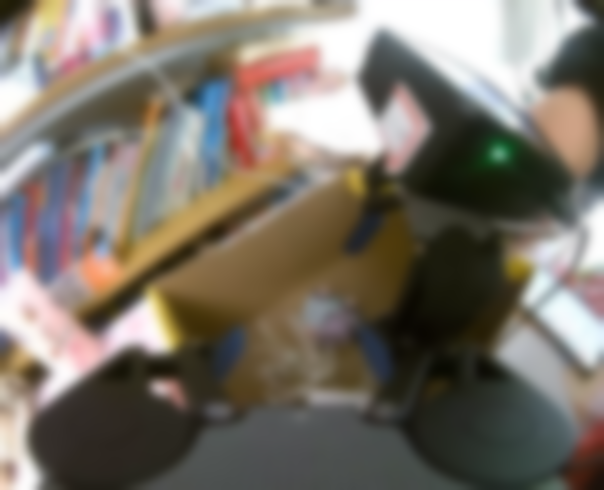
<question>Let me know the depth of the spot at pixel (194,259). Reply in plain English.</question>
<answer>The estimated depth of the spot at pixel (194,259) from the camera is 9.3 inches.</answer>
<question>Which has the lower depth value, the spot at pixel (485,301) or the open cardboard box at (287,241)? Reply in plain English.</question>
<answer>Of the spot at pixel (485,301) and the open cardboard box at (287,241), the camera is closer to the spot at pixel (485,301).</answer>
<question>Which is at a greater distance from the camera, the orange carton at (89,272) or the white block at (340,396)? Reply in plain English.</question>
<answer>Of the orange carton at (89,272) and the white block at (340,396), the camera is farther from the orange carton.</answer>
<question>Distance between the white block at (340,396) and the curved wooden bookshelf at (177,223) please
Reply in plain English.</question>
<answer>The white block at (340,396) and the curved wooden bookshelf at (177,223) are 14.8 inches apart.</answer>
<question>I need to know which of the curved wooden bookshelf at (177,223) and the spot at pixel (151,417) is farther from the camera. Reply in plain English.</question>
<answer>Of the two, the curved wooden bookshelf at (177,223) and the spot at pixel (151,417), the farther is the curved wooden bookshelf at (177,223).</answer>
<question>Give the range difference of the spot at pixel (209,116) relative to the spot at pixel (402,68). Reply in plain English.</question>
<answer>The distance from the camera to the spot at pixel (209,116) exceeds that to the spot at pixel (402,68) by 13.8 inches.</answer>
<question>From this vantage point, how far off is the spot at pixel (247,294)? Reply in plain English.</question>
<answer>The spot at pixel (247,294) sits 11.6 inches from the camera.</answer>
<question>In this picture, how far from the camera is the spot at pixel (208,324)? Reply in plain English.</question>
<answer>The picture puts the spot at pixel (208,324) at a depth of 11.0 inches.</answer>
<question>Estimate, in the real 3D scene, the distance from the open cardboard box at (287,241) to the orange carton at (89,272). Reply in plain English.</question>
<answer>The segment joining the open cardboard box at (287,241) and the orange carton at (89,272) has a length of 12.1 inches.</answer>
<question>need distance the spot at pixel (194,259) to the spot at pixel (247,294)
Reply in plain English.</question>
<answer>The estimated distance from the spot at pixel (247,294) to the spot at pixel (194,259) is 3.1 inches.</answer>
